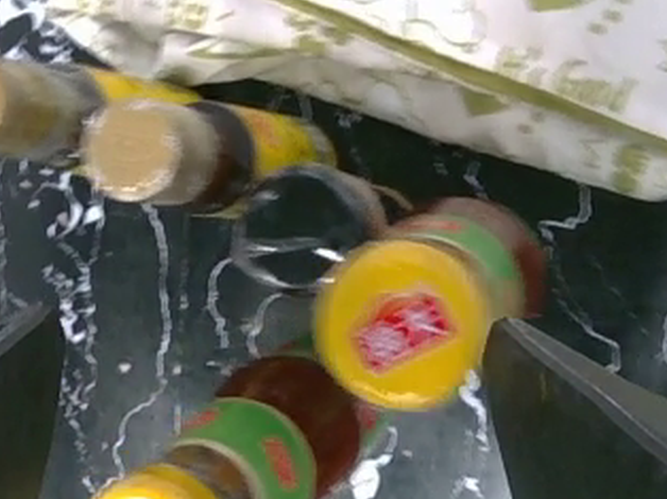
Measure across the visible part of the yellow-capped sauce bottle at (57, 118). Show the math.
True span ≈ 3.2 cm
Opposite edges: (52, 161), (65, 64)
Span in the image = sqrt((65 - 52)^2 + (161 - 64)^2) = 98 px
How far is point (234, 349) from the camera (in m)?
0.38
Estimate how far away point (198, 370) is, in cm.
38.2
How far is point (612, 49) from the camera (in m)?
0.28
